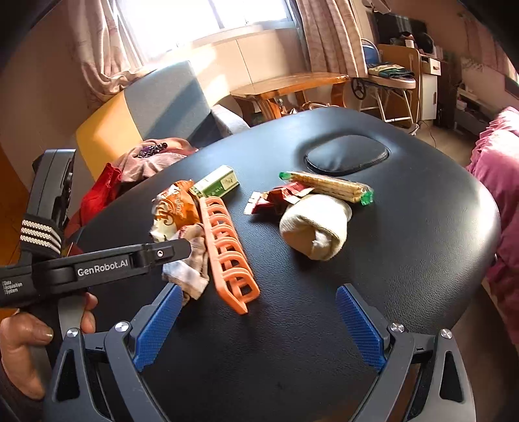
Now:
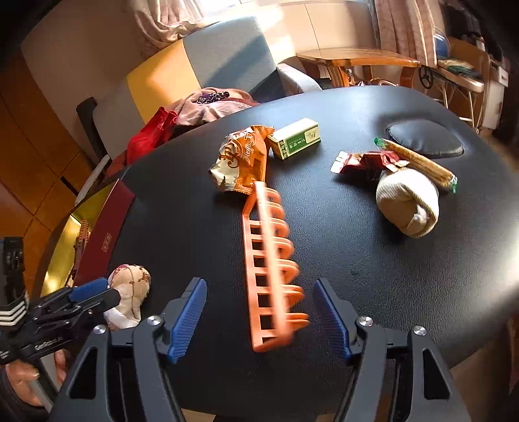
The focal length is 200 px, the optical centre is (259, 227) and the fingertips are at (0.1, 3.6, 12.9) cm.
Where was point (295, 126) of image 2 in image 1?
[212, 176]
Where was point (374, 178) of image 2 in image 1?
[282, 211]
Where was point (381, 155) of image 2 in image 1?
[283, 190]
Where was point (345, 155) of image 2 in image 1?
[257, 195]
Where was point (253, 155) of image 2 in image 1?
[184, 208]
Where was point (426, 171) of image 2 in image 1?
[333, 192]
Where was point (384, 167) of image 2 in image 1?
[286, 201]
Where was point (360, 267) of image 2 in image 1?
[272, 299]
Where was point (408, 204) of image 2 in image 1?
[307, 233]
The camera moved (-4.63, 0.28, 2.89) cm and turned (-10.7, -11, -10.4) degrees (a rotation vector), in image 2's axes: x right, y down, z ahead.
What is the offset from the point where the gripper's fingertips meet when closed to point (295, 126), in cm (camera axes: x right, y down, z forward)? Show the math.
In image 1: (212, 176)
Lens distortion: too large to triangulate
Depth ≈ 25.4 cm
Right of the camera ≈ 5.1 cm
Down from the camera ≈ -14.3 cm
From the fingertips = (right, down, depth) − fingertips = (5.1, -14.3, 25.4) − (0.1, 3.6, 12.9) = (5.0, -17.9, 12.5) cm
If I closed now, would that point be between the fingertips? no
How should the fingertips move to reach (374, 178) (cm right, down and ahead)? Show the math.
In image 1: (282, 211)
Lens distortion: too large to triangulate
Depth ≈ 18.2 cm
Right of the camera ≈ 12.3 cm
Down from the camera ≈ -5.3 cm
From the fingertips = (right, down, depth) − fingertips = (12.3, -5.3, 18.2) − (0.1, 3.6, 12.9) = (12.2, -8.9, 5.3) cm
If I closed now, would that point be between the fingertips? no
